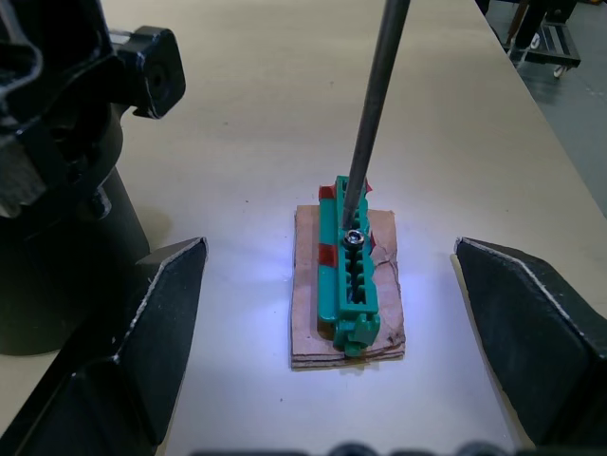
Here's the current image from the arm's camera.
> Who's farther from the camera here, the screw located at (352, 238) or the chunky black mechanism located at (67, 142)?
screw
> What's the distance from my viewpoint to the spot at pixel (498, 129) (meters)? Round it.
0.15
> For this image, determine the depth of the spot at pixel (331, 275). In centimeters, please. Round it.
9
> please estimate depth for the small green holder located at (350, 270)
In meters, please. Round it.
0.09
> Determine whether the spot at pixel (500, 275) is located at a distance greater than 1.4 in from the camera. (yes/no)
Yes.
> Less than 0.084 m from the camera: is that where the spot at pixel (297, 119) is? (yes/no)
No.
